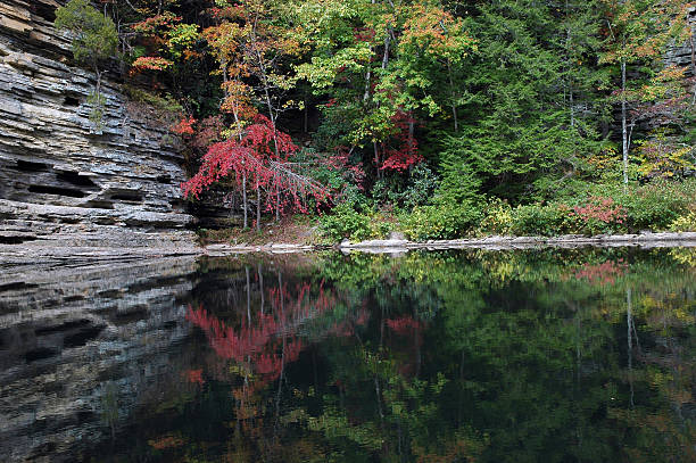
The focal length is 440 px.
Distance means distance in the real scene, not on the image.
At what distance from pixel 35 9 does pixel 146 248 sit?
7.93 meters

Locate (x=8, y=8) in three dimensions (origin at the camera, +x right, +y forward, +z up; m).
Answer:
(-9.44, 12.11, 6.20)

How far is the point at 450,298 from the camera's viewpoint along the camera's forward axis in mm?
5742

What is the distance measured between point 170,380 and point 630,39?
809 inches

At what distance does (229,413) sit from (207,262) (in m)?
9.99

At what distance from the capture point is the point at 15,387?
10.6 feet

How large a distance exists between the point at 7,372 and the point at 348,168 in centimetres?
1455

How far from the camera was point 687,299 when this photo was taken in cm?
501

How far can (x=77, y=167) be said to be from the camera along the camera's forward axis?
12789 millimetres

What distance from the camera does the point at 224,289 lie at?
287 inches

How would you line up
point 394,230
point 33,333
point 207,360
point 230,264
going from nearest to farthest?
point 207,360, point 33,333, point 230,264, point 394,230

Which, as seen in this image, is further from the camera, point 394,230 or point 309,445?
point 394,230

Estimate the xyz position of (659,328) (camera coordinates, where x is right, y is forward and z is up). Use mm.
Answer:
(2800, 3918, -870)

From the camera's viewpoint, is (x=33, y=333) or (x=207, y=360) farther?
(x=33, y=333)

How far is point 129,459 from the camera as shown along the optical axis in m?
2.16

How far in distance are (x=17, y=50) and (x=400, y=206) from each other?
1339 cm

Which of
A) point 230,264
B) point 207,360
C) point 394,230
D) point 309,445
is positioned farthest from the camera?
point 394,230

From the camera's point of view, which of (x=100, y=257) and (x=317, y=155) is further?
(x=317, y=155)

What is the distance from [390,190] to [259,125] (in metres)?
5.65

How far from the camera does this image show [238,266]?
10.6 m

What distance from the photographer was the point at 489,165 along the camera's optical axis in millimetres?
16391

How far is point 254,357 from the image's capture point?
3.72 meters

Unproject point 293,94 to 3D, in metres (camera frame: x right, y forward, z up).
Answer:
(-2.55, 20.55, 6.44)
